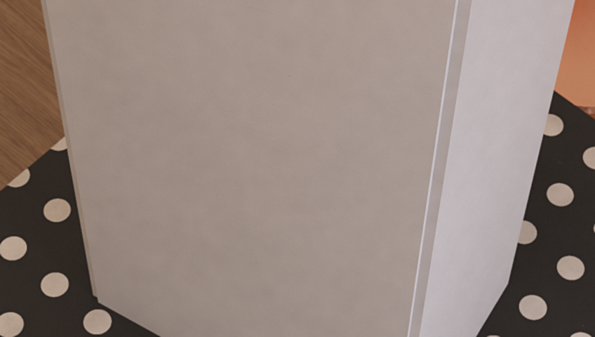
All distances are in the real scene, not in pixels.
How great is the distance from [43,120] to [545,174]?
1193mm

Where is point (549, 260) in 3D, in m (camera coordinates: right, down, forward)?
(0.227, 0.083, 1.605)

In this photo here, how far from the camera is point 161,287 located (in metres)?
1.476

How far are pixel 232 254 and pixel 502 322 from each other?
32.3 cm

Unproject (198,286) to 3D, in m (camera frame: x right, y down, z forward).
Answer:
(-0.080, 0.095, 1.435)

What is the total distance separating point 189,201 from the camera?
1324 mm

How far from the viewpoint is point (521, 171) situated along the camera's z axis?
1375mm

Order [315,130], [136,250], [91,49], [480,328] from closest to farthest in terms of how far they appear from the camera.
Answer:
1. [315,130]
2. [91,49]
3. [136,250]
4. [480,328]

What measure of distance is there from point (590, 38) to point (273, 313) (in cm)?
92.9

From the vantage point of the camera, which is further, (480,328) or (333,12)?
(480,328)

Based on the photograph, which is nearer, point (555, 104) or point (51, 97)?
point (555, 104)

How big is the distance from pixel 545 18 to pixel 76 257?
0.587m

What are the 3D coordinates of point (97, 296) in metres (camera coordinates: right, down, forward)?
(-0.175, 0.112, 1.567)

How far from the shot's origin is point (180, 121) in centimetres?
123.6

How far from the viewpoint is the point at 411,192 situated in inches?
44.95

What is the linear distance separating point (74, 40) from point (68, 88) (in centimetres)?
6.8

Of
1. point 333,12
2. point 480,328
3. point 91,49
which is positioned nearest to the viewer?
point 333,12

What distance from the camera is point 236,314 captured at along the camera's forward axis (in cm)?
143.6

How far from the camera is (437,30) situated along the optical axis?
99.2cm

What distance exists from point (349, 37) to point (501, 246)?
455 mm

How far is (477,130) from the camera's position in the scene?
1141 mm

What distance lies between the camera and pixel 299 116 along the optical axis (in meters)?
1.144

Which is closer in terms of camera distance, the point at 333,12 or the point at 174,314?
the point at 333,12
